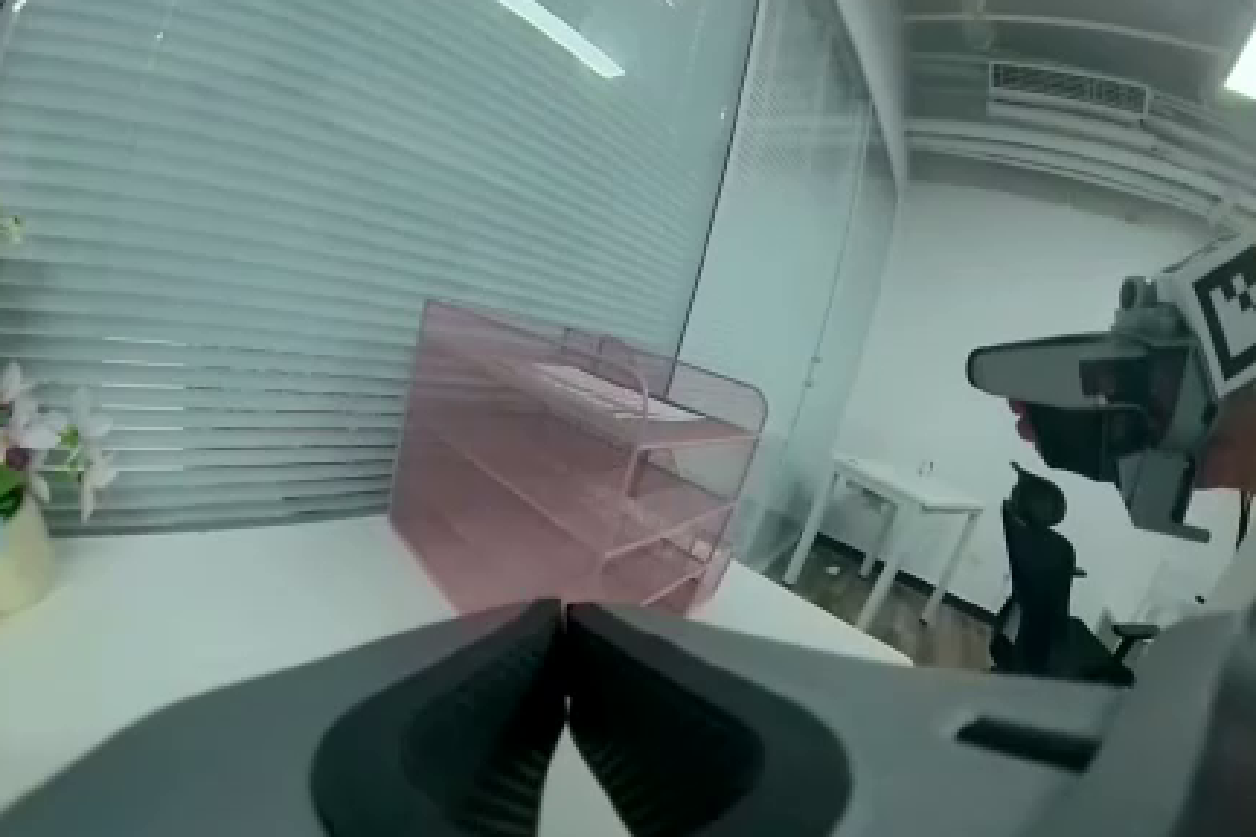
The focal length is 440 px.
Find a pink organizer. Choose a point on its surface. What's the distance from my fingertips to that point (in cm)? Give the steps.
Where the fingertips would meet: pixel (599, 596), depth ≈ 11.0 cm
Pink organizer: pixel (571, 466), depth ≈ 32.3 cm
Ahead = object depth − fingertip depth = 32.3 − 11.0 = 21.3 cm
Right of the fingertips ≈ -0.7 cm
Down from the fingertips ≈ 0.0 cm
Total distance = √(ahead² + right² + down²) = √(21.3² + (-0.7)² + 0.0²) = 21.3 cm
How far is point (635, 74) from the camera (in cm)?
63.2
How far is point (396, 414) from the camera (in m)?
0.531
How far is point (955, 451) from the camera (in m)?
2.377
